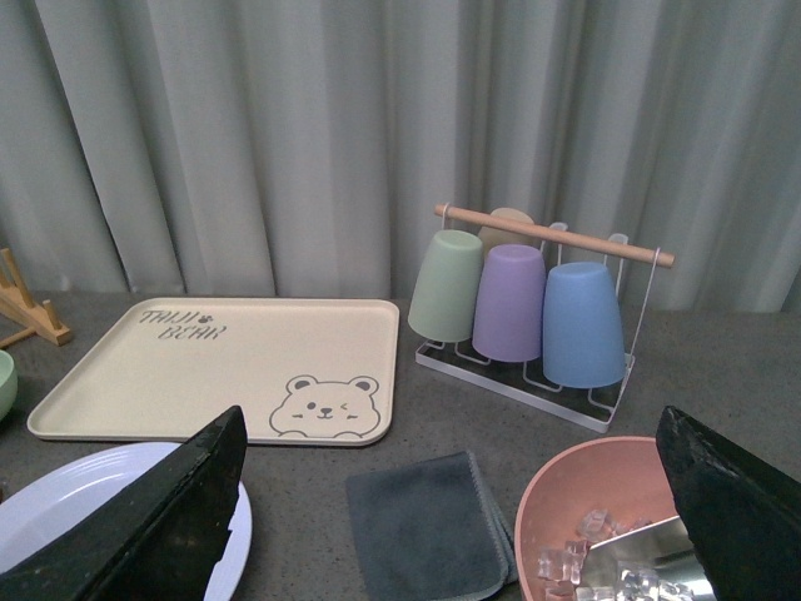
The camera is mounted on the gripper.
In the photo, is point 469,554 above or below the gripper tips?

Point 469,554 appears below the gripper tips in the photo.

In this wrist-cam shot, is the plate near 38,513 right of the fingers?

No

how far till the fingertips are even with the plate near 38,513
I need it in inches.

Roughly 7.3in ahead of the tips.

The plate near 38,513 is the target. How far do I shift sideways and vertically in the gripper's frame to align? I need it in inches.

The gripper should go 11.9in left and 10.8in down.

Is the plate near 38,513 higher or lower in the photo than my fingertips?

The plate near 38,513 is lower in the photo.

